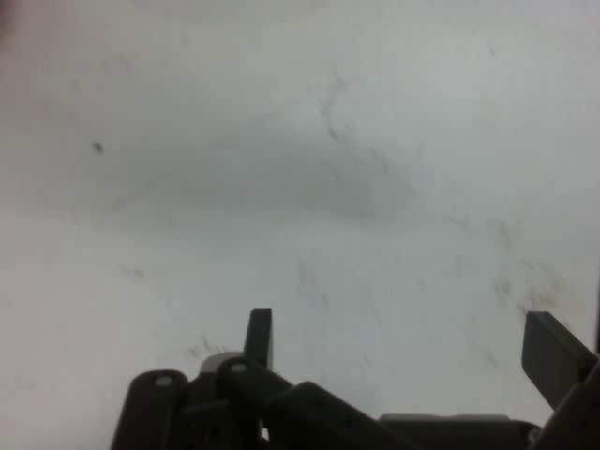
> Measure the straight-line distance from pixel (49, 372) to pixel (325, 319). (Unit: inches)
About 5.4 inches.
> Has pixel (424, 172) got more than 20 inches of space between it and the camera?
No.
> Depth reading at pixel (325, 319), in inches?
About 11.5 inches.
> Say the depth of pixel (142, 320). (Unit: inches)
About 11.1 inches.
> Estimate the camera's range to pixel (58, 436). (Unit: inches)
About 10.8 inches.
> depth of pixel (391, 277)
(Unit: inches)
About 11.7 inches.
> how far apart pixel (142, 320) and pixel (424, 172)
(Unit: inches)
About 6.5 inches.
